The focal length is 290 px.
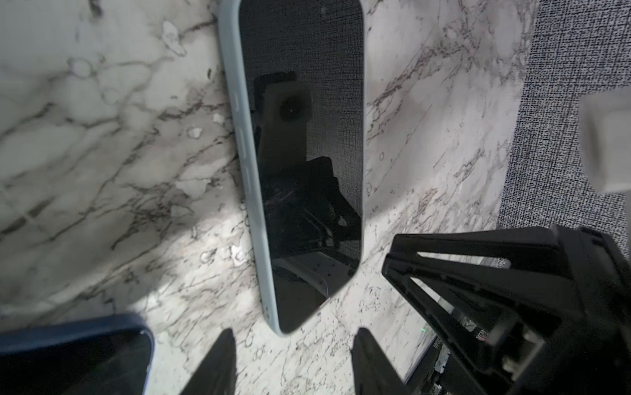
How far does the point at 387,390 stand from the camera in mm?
67

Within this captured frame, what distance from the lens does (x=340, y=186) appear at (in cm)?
15.5

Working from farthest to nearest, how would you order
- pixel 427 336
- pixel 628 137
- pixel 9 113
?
pixel 427 336 > pixel 628 137 > pixel 9 113

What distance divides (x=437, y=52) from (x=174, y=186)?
0.697ft

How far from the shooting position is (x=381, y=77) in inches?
6.85

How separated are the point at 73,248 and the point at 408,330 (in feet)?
1.054

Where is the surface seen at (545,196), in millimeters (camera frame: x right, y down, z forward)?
(407, -5, 555)

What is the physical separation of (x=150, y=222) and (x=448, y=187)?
0.954 feet

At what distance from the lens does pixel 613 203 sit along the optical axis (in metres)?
0.499

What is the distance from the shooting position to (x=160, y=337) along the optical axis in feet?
0.355

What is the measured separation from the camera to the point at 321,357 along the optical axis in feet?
0.663

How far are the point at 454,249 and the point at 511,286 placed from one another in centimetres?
3.7

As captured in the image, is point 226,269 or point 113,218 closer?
point 113,218

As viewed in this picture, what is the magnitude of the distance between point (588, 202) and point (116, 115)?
673mm

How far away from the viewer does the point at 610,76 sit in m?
0.448

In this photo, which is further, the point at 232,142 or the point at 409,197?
the point at 409,197

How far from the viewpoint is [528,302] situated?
0.435 ft

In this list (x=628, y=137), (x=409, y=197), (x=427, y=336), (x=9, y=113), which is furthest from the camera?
(x=427, y=336)

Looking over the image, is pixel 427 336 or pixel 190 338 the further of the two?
pixel 427 336

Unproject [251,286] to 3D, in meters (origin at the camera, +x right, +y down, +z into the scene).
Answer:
(-0.031, 0.039, 0.139)

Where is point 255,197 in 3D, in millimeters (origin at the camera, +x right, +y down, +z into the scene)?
(-25, 0, 117)

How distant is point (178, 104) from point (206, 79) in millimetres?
13

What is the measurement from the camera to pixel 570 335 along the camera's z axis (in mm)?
126
